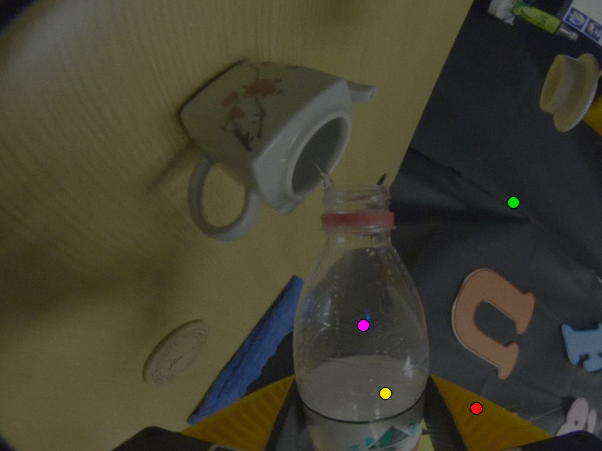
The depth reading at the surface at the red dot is 3.3 in.
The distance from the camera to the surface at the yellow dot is 3.8 in.
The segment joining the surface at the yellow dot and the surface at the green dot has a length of 34.3 in.
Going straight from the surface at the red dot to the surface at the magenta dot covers 2.3 in.
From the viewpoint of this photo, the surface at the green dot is 29.1 in away.
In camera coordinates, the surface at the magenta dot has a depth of 4.1 in.
